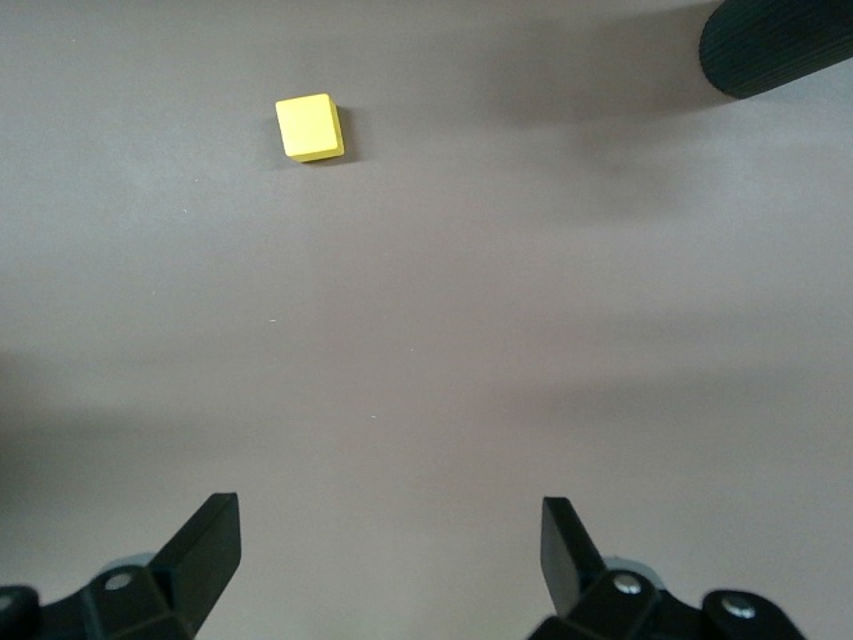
Looking at this photo, what's the depth of the block @ <308, 130>? (in millimetres) Use a full sentence. -> Relative to the camera, the block @ <308, 130> sits at a depth of 471 millimetres.
Could you tell me whether the block @ <308, 130> would fit into a gap 100 millimetres wide? -> Yes.
